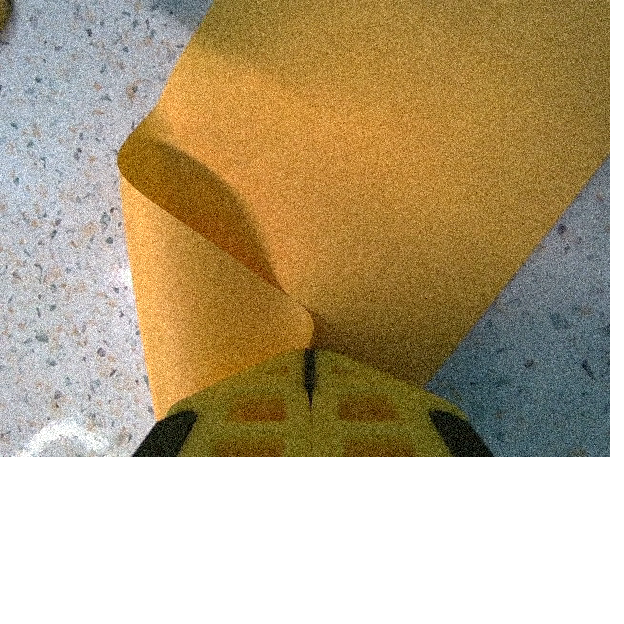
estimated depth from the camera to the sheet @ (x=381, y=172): 91mm
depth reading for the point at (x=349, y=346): 94mm
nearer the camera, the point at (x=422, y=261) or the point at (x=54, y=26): the point at (x=422, y=261)
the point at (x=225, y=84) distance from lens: 98mm
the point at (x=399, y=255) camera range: 90mm
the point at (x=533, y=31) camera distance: 83mm
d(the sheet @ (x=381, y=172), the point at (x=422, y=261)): 24mm
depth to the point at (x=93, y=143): 108mm
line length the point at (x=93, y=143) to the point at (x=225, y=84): 44mm
